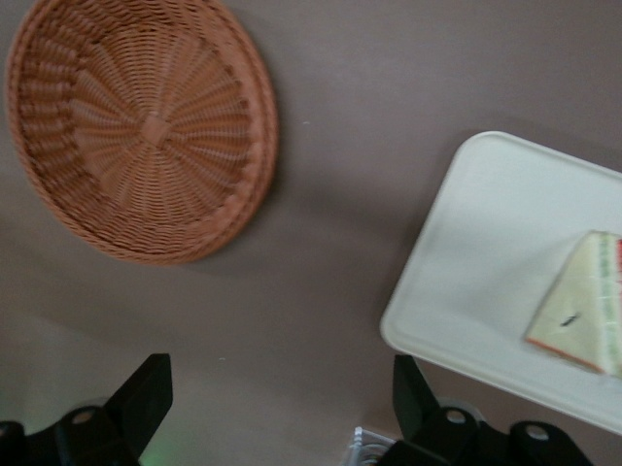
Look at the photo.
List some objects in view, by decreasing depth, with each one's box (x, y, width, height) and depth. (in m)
brown wicker basket: [7, 0, 271, 264]; 0.420 m
white plastic tray: [381, 132, 241, 302]; 0.392 m

